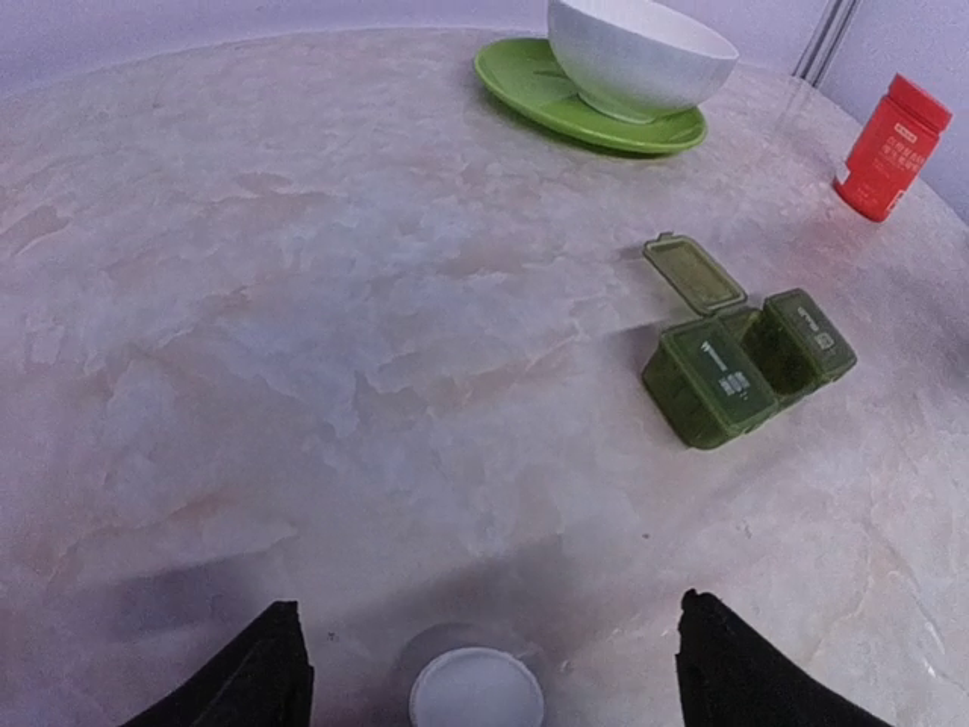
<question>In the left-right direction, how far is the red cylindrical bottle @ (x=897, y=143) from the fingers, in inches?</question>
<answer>Right by 11.2 in.</answer>
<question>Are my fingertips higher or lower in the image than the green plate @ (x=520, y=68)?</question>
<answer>Lower.</answer>
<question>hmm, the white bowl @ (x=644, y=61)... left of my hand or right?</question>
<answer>Right.</answer>
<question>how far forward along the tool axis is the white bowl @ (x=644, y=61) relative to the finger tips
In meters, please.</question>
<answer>0.222 m.</answer>
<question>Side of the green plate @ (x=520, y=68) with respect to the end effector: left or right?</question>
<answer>Right.</answer>
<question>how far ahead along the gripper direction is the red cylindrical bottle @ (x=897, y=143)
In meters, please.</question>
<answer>0.246 m.</answer>
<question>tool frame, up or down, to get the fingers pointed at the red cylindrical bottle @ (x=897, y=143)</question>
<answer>Up.</answer>
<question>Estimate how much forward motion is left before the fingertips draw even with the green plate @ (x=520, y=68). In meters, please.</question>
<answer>0.298 m.</answer>
